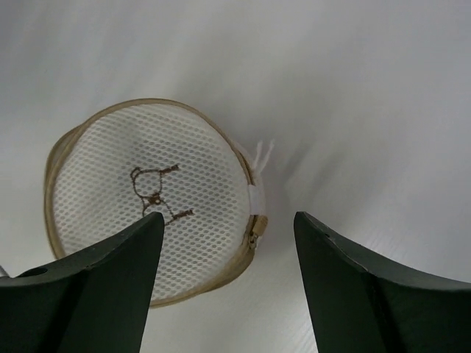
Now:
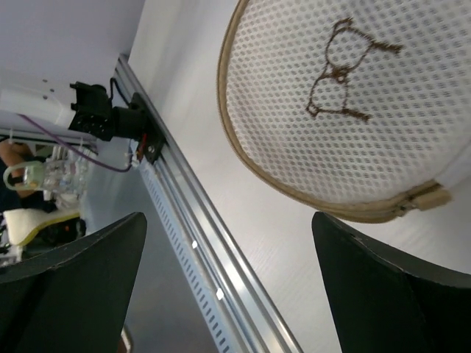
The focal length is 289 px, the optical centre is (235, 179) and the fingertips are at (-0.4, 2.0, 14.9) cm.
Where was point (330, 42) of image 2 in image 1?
[134, 186]
